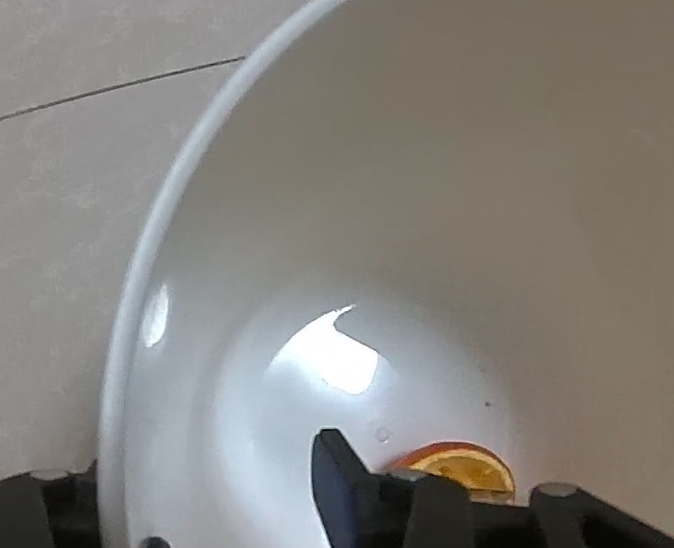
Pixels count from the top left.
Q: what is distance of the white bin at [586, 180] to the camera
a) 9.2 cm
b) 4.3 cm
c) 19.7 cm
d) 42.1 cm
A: c
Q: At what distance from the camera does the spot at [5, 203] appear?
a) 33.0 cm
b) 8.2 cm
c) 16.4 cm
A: a
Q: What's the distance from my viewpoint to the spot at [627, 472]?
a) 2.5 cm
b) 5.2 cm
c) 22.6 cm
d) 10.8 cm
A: c
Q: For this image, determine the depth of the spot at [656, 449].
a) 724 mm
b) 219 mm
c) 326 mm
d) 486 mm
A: b
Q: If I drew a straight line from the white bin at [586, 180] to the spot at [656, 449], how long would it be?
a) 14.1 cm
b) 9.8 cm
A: b
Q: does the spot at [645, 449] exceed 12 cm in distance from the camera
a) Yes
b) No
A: a
